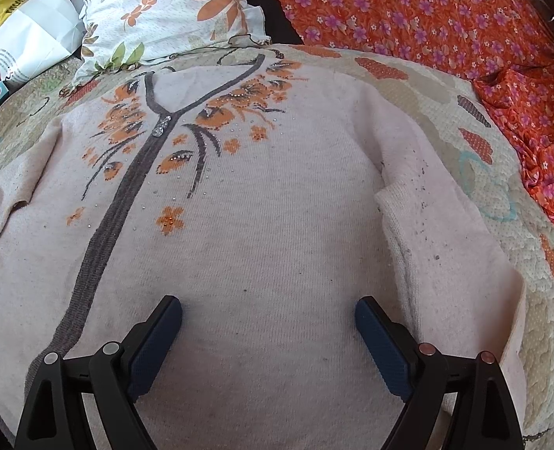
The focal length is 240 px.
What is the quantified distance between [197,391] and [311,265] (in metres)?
0.086

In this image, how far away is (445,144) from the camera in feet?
0.674

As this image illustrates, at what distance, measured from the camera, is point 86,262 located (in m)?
0.118

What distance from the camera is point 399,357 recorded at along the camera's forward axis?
0.211 feet

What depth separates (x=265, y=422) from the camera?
0.080 m

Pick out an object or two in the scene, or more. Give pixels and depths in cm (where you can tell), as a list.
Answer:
- quilt [448, 119]: 23.2 cm
- flower pillow [163, 14]

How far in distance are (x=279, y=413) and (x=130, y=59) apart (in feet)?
1.783

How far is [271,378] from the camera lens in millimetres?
93

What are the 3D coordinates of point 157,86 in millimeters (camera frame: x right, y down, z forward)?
(-157, -187, 252)

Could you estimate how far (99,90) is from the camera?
0.293 metres

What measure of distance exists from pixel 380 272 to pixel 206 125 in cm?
17.5

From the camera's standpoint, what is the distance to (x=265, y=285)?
0.117 meters

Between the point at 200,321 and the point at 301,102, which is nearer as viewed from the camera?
the point at 200,321

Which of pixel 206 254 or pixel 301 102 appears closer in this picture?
pixel 206 254

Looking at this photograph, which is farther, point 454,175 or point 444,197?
point 454,175

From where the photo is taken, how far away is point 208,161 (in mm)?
163

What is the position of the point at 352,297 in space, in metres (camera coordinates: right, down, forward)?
(0.039, 0.037, 0.115)

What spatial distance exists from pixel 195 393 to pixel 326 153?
0.170m
